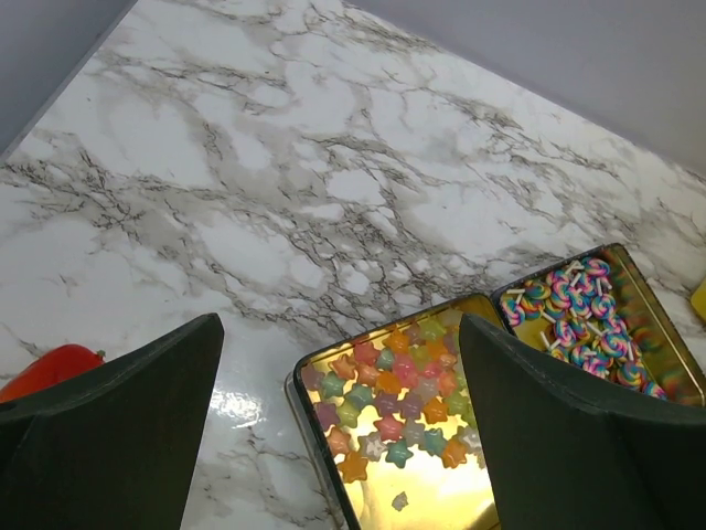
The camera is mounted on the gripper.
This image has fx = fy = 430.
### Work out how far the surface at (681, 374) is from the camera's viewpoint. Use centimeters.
40.3 cm or so.

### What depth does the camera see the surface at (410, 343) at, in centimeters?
It's about 36.3 cm away.

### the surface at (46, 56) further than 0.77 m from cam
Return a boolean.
False

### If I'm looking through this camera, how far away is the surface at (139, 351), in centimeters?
Approximately 10.8 cm.

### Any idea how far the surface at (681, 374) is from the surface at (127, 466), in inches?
~18.8 in

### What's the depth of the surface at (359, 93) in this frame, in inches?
About 18.4 in from the camera.

